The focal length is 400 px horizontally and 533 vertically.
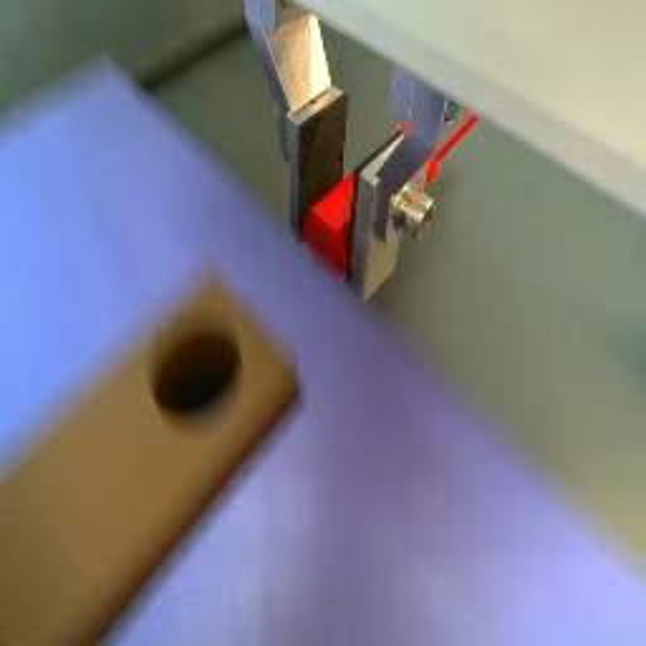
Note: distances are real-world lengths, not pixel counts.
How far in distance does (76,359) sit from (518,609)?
10.3cm

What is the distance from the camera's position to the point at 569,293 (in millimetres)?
169

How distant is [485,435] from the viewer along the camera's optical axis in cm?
8.5

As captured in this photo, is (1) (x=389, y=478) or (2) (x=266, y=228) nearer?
(1) (x=389, y=478)

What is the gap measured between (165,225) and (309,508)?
0.074 metres

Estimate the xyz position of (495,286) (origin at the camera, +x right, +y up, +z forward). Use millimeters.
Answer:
(79, 13, 172)

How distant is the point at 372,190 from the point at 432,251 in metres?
0.076

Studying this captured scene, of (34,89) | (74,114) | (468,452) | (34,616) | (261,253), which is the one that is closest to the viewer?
(34,616)

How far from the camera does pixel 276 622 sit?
7.0 centimetres

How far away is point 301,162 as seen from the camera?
0.142 m

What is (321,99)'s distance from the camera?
0.141m

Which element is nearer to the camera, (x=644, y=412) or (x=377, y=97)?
(x=644, y=412)

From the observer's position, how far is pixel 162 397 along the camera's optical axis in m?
0.085

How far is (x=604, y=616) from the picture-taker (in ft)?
0.230

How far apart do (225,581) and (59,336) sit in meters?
0.063

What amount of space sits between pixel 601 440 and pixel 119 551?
0.508 ft

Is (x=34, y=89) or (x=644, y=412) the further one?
(x=34, y=89)

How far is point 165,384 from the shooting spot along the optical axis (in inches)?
3.41

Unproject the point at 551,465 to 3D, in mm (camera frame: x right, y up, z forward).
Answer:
(82, -37, 137)

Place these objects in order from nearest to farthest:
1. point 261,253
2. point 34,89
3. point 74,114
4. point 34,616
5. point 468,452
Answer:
point 34,616, point 468,452, point 261,253, point 74,114, point 34,89

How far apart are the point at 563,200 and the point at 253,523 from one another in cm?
19.4

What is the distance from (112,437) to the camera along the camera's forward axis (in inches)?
2.96

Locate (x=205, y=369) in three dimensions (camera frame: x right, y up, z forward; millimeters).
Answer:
(-26, -8, 94)
